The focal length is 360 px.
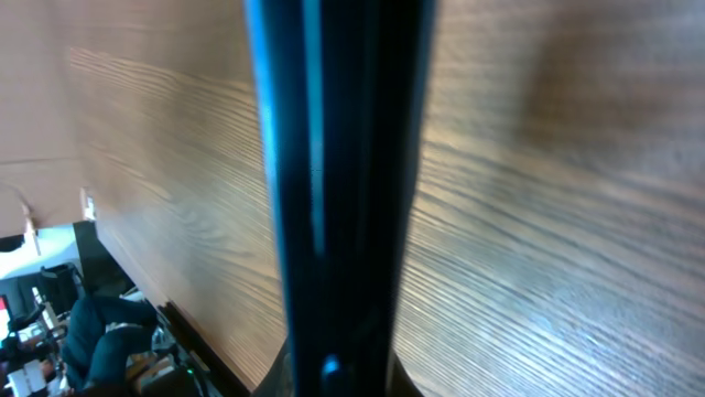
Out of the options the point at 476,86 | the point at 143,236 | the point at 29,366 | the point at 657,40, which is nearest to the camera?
the point at 657,40

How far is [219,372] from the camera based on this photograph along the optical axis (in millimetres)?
464

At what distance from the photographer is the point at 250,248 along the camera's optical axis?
36.5cm

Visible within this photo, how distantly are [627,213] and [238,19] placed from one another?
30.2cm

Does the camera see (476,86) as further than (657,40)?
Yes

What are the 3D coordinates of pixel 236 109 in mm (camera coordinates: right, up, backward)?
(-104, 80, -329)

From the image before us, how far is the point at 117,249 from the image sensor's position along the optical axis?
746mm

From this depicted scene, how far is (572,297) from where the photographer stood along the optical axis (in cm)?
17.0

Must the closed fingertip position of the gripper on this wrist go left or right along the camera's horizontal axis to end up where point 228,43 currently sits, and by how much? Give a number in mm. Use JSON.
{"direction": "left", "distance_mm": 107}

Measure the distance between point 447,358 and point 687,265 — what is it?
13.6 cm

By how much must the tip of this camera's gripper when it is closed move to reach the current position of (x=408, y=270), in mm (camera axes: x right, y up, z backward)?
(39, -13, -139)

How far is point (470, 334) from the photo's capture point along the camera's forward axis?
21.2 centimetres

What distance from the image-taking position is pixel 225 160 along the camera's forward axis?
362 millimetres

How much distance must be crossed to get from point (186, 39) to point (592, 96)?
0.364 m

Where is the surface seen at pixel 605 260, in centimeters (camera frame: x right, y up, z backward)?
(11.4, -2.8, -15.7)

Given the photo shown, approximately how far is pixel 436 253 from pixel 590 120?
10.6 centimetres

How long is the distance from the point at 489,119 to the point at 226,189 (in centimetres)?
28.0

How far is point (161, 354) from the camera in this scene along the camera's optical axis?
0.516 m

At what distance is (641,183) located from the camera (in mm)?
143

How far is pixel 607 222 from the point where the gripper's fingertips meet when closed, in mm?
130

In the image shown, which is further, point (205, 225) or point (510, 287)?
point (205, 225)

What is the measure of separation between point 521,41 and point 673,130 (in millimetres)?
70

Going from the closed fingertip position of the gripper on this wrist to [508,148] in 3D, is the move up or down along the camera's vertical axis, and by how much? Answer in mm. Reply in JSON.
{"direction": "up", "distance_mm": 59}

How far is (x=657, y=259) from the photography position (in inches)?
5.72

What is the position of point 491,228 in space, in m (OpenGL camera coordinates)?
(0.076, -0.017, -0.190)

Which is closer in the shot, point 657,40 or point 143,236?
point 657,40

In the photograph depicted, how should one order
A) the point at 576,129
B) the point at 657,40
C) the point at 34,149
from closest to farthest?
1. the point at 657,40
2. the point at 576,129
3. the point at 34,149
